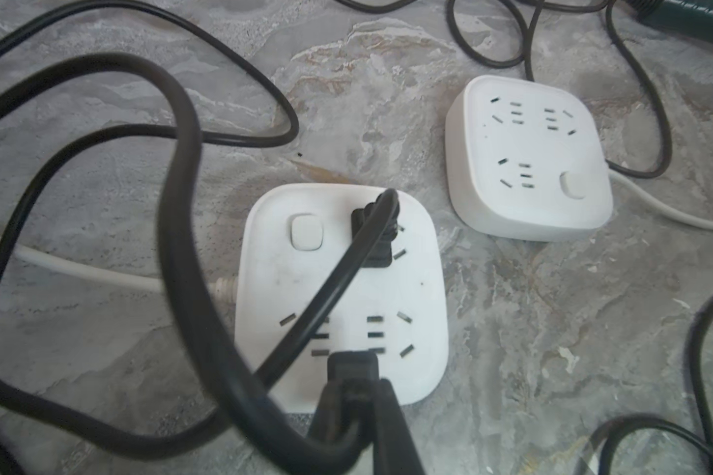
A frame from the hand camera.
In reality, the white square power strip near (525, 159) is ten centimetres wide.
